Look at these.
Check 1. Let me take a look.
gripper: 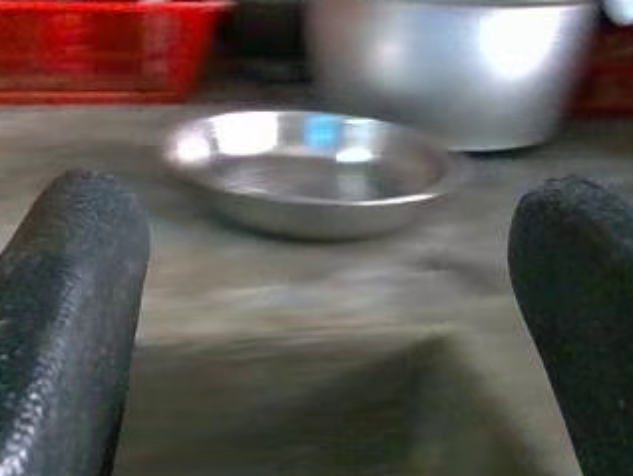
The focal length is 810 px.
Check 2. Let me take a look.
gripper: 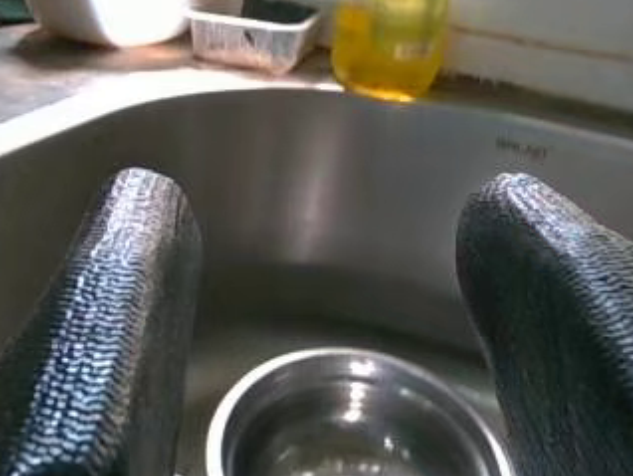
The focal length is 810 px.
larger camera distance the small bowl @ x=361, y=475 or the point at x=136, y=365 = small bowl @ x=361, y=475
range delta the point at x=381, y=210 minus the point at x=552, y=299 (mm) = 453
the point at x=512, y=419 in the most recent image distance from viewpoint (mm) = 91
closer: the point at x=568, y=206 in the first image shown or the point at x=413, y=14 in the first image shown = point at x=568, y=206 in the first image shown
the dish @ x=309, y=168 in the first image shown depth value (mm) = 503
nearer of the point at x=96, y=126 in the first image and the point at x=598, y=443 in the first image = point at x=598, y=443 in the first image
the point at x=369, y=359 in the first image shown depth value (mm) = 353
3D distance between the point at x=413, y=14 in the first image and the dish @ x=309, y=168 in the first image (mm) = 112
